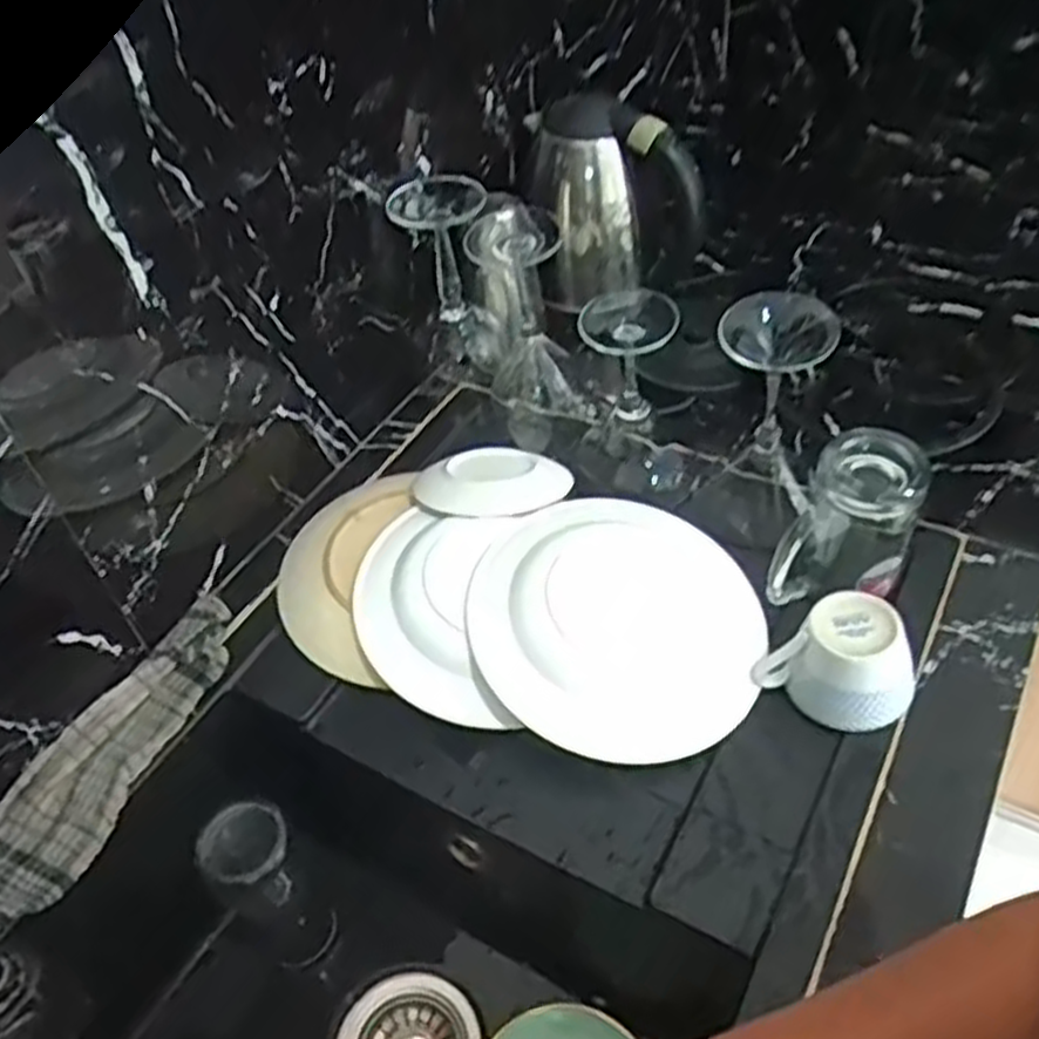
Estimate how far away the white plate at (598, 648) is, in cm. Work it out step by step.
Opposite edges: (465, 630), (767, 630)
Physical span ≈ 22.7 cm
Span in pixels = 767 − 465 = 302 px
Focal length ≈ 940 px
Distance = focal length × physical span ÷ span in pixels = 940 × 22.7 ÷ 302 = 70.7 cm
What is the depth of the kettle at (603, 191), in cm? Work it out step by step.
Opposite edges: (576, 93), (576, 313)
Physical span ≈ 23.1 cm
Span in pixels = 313 − 93 = 220 px
Distance = focal length × physical span ÷ span in pixels = 940 × 23.1 ÷ 220 = 98.7 cm
